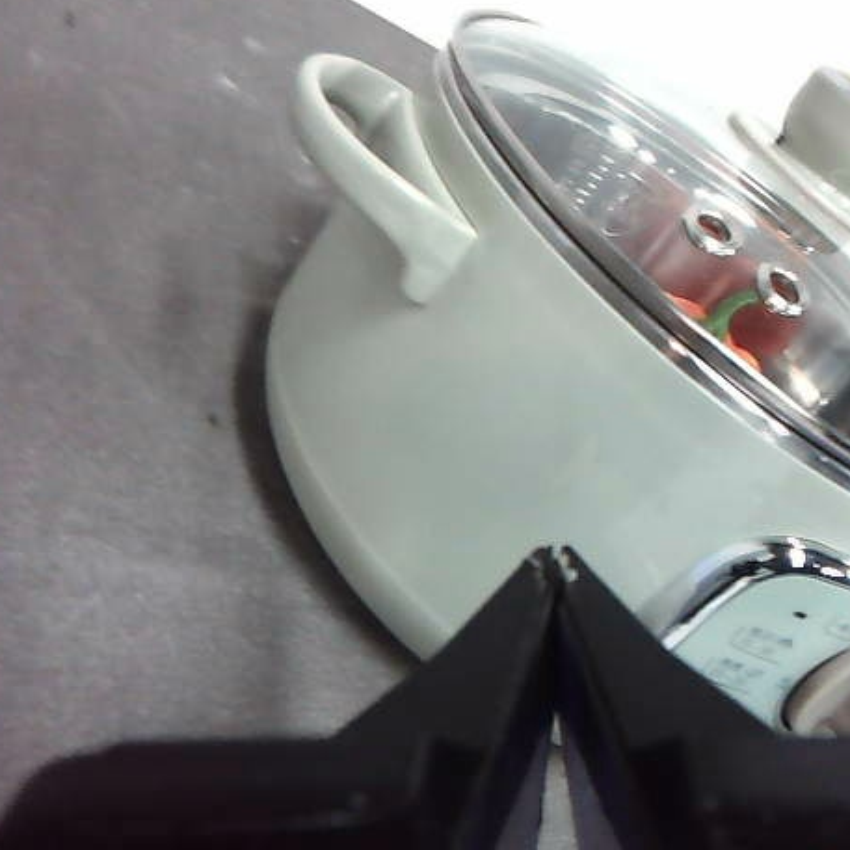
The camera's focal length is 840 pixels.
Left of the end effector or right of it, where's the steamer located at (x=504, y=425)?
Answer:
Left
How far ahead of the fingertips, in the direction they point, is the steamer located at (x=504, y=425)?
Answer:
8.4 centimetres
